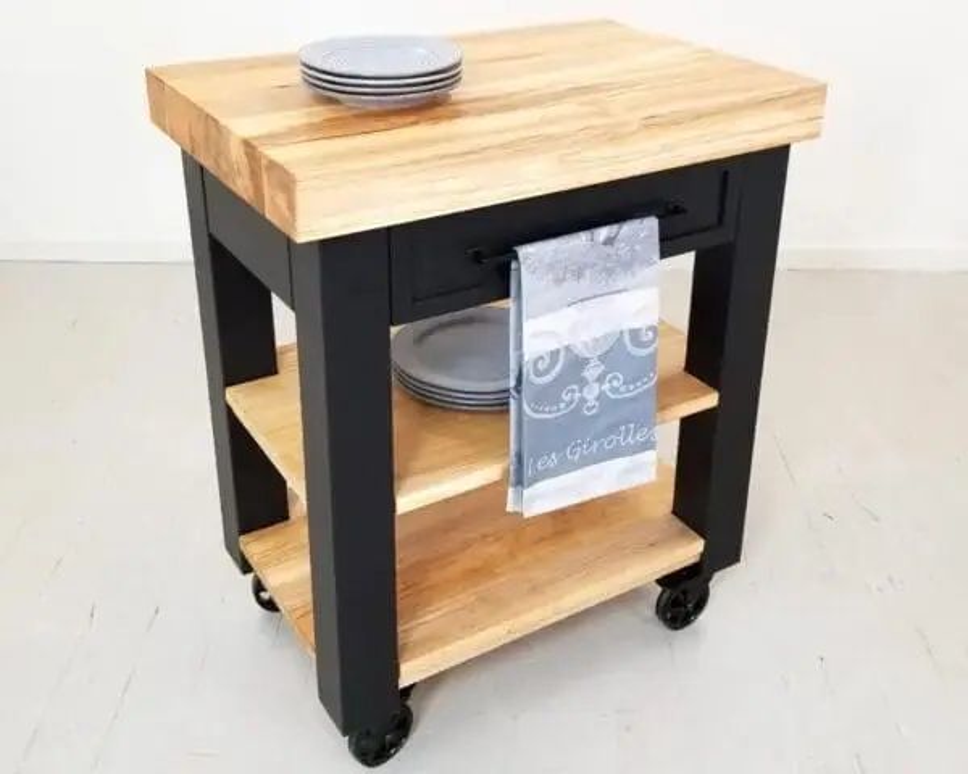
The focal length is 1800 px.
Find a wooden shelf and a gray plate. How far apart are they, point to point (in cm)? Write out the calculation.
Wooden shelf: pixel (429, 429), depth ≈ 235.7 cm
Gray plate: pixel (381, 55), depth ≈ 226.1 cm
Offset across the image ≈ 47.7 cm
Depth offset = 235.7 - 226.1 = 9.6 cm
Straight-line distance = sqrt(offset across the image^2 + depth offset^2) = sqrt(47.7^2 + 9.6^2) = 48.7 cm
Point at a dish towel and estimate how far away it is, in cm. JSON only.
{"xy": [583, 366], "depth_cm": 225.9}
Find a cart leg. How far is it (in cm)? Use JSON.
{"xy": [350, 479], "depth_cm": 215.3}
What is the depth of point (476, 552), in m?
2.54
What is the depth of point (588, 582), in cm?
249.5
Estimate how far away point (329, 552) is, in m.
2.21
